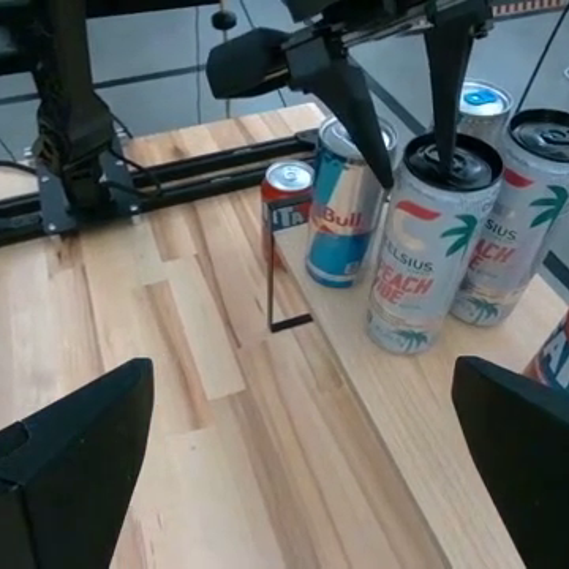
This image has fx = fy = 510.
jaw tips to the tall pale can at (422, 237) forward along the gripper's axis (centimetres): 18
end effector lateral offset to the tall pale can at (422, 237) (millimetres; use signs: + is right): 79
